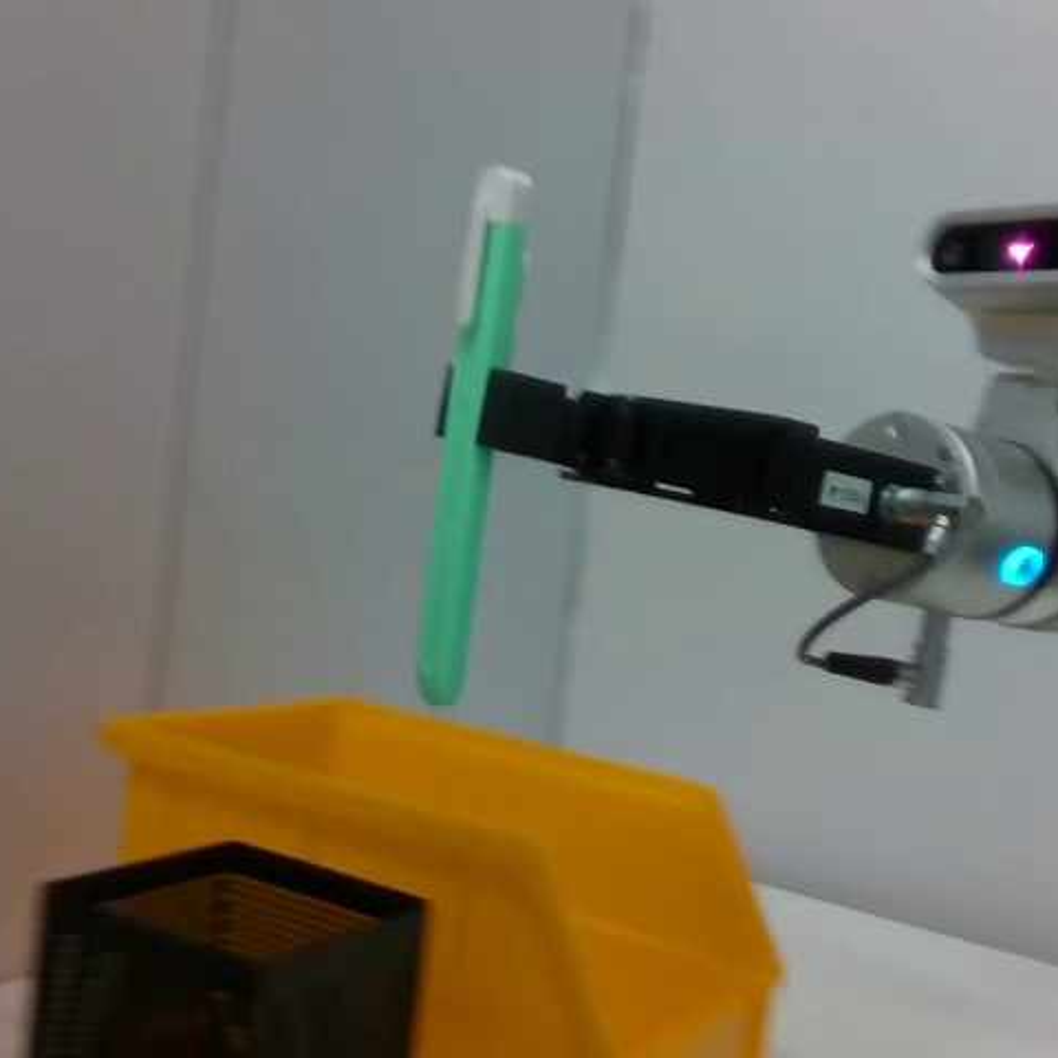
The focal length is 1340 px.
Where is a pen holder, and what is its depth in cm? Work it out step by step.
Location: (232, 970)
Edges: (38, 949), (422, 949)
Size in pixels = 422 − 38 = 384 px
Physical size ≈ 9.4 cm
Depth = focal length × physical size / size in pixels = 1340 × 9.4 / 384 = 32.8 cm
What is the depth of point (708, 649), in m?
0.91
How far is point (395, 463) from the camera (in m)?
0.73
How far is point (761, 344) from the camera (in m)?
0.89
